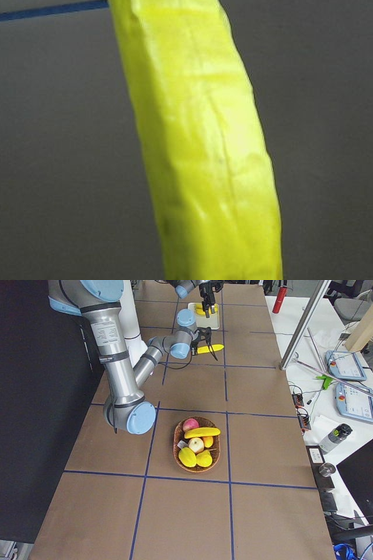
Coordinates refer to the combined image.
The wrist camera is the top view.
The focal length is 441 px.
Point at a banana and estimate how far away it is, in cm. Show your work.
Position in the image: (196, 126)
Endpoints: (136, 119), (252, 96)
Size in the image = sqrt((252 - 136)^2 + (119 - 96)^2) = 118 px
Real size: about 3.8 cm
Distance = focal length * real size / size in the image = 441 * 3.8 / 118 = 14.2 cm
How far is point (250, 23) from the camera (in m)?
0.385
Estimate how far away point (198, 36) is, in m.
0.140
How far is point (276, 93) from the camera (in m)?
0.367
